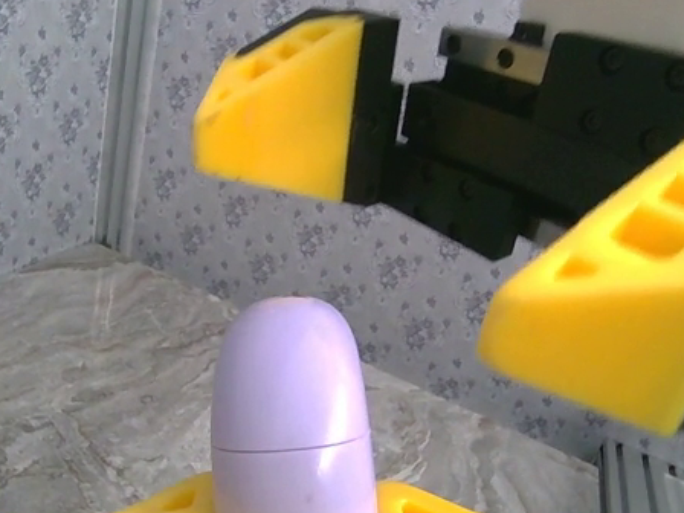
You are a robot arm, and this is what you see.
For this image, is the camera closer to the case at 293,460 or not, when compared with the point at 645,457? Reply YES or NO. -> YES
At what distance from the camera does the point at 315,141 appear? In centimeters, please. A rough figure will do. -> about 19 centimeters
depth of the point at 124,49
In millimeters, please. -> about 782 millimeters
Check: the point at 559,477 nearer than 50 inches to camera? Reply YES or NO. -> YES
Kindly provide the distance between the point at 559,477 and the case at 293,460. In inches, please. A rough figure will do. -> about 26 inches
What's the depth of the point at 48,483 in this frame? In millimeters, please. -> about 440 millimeters
